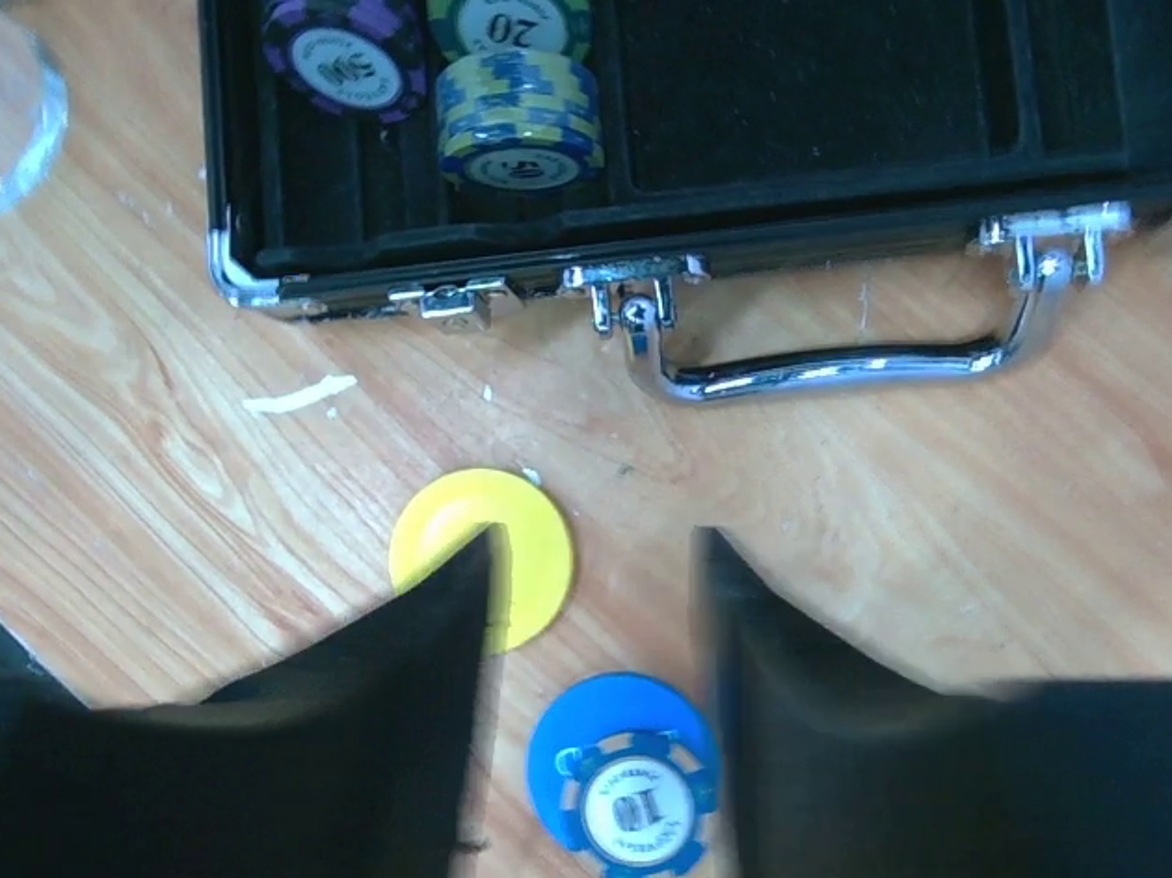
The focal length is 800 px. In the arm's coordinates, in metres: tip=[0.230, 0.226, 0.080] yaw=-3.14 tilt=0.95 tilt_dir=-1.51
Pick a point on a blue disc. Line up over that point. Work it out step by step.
Blue disc: at (622, 702)
Going straight down, the gripper lands at: (632, 534)
Error right in the picture ≈ -0.003 m
Error up in the picture ≈ -0.044 m
Picture right, in the arm's axes = (cos(yaw), sin(yaw)) = (cos(-3.14), sin(-3.14)) = (-1.000, -0.002)
Picture up, in the arm's axes = (-sin(yaw), cos(yaw)) = (0.002, -1.000)
Move = error right · picture right + error up · picture up = -0.003 · (-1.000, -0.002) + (-0.044) · (0.002, -1.000) = (0.003, 0.044) m
Goal = tip + move = (0.230, 0.226) + (0.003, 0.044) = (0.233, 0.270) m
Length of the move = √(0.003² + 0.044²) = 0.044 m
Lined up before moving (within 0.02 m)? 0.044 ≥ 0.02, so no
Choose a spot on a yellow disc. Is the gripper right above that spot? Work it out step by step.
Yellow disc: at (480, 497)
Going straight down, the gripper lands at: (632, 534)
Error right in the picture ≈ -0.041 m
Error up in the picture ≈ 0.010 m
Picture right, in the arm's axes = (cos(yaw), sin(yaw)) = (cos(-3.14), sin(-3.14)) = (-1.000, -0.002)
Picture up, in the arm's axes = (-sin(yaw), cos(yaw)) = (0.002, -1.000)
Move = error right · picture right + error up · picture up = -0.041 · (-1.000, -0.002) + 0.010 · (0.002, -1.000) = (0.041, -0.010) m
Goal = tip + move = (0.230, 0.226) + (0.041, -0.010) = (0.271, 0.216) m
Length of the move = √(0.041² + (-0.010)²) = 0.042 m
Lined up (within 0.02 m)? 0.042 ≥ 0.02, so no
